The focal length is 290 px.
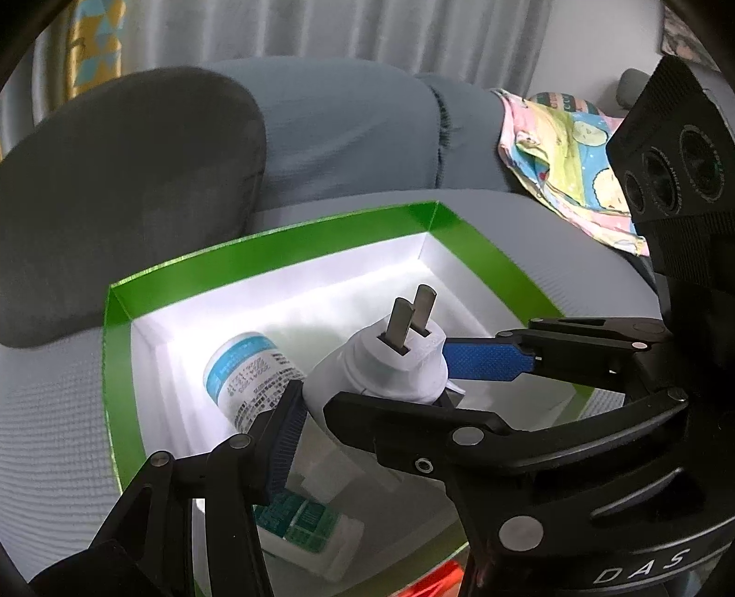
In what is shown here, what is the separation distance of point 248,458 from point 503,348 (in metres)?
0.102

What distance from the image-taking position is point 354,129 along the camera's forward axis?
14.61 inches

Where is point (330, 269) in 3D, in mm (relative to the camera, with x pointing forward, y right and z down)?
(229, -30, -23)

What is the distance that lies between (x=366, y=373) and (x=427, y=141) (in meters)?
0.474

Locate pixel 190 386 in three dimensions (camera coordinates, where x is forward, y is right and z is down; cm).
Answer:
(16.3, -12.2, 5.9)

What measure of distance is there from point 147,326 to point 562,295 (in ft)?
1.419

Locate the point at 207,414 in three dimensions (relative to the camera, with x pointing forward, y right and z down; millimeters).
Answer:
(153, -104, 74)

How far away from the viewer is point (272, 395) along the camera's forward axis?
0.125m

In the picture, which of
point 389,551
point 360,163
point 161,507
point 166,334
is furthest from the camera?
point 360,163

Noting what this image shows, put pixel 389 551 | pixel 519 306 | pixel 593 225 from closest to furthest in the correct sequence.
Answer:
pixel 389 551
pixel 519 306
pixel 593 225

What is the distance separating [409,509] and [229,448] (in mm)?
123

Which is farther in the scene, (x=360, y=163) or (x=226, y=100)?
(x=360, y=163)

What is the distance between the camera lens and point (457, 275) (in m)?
0.250

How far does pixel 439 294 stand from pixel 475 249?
0.058m

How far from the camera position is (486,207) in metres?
0.439

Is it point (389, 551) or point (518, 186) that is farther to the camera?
point (518, 186)

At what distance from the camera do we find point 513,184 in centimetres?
53.5

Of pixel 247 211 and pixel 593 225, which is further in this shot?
pixel 593 225

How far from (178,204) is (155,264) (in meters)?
0.047

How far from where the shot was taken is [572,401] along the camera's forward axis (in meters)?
0.153

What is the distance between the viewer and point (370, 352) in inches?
3.36

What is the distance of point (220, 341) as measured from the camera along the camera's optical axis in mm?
189

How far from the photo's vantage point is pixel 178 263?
148mm
